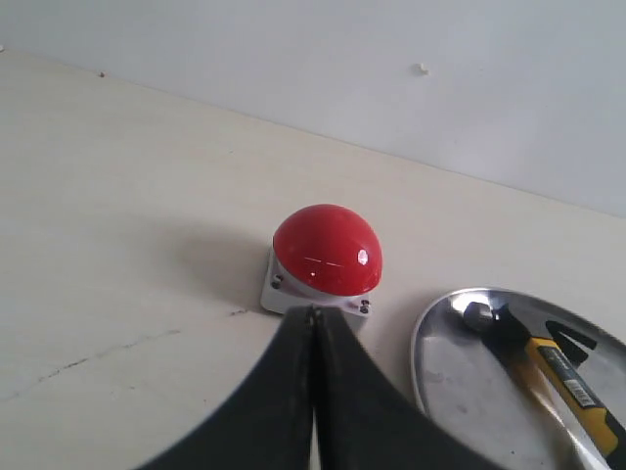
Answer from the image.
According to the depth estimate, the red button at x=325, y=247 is 34.9 cm from the camera.
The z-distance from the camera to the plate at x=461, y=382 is 37.0 cm.
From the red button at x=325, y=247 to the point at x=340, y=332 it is 24.9 cm.
